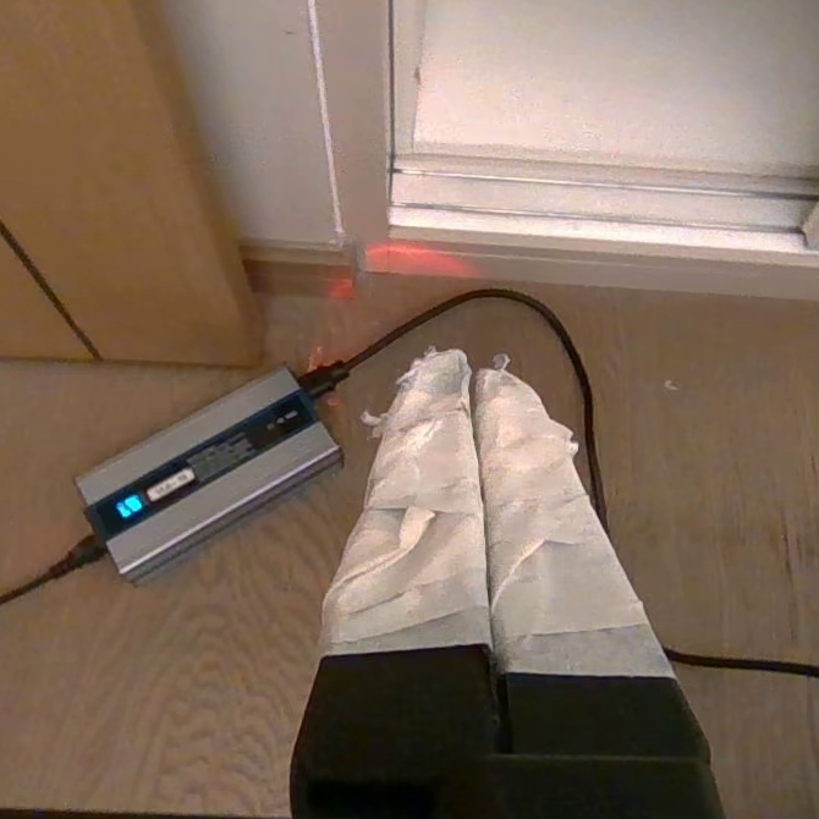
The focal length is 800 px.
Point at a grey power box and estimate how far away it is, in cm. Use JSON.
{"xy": [247, 448], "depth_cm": 71.5}
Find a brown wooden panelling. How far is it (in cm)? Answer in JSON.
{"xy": [25, 48], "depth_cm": 43.5}
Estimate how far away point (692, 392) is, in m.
0.79
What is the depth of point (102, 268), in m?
0.63
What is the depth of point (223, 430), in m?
0.72
